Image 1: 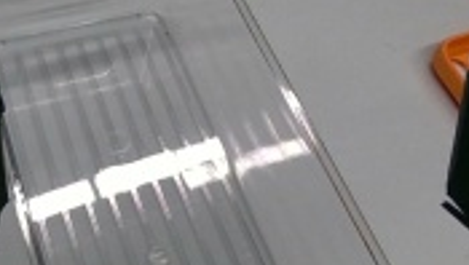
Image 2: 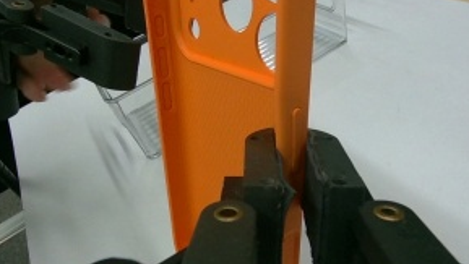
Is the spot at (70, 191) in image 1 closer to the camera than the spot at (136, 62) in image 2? no
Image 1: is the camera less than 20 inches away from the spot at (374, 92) yes
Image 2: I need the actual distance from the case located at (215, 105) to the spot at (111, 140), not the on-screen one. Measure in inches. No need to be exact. 12 inches
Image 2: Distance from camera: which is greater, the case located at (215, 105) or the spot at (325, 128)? the spot at (325, 128)
